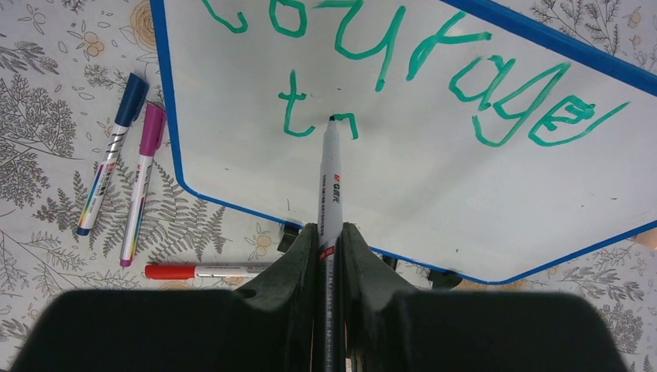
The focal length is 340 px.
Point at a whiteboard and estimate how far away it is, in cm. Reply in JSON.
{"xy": [498, 159], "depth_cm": 18.4}
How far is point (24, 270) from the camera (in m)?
0.286
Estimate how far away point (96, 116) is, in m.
0.271
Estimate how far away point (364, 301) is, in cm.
6.6
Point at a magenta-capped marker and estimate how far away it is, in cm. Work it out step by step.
Position in the image: (156, 115)
Edge pixels: (149, 156), (157, 106)
Size in pixels = √((157 - 149)² + (156 - 106)²) = 51 px
Real size ≈ 4.1 cm
Distance = focal length · real size / size in pixels = 340 · 4.1 / 51 = 27.3 cm
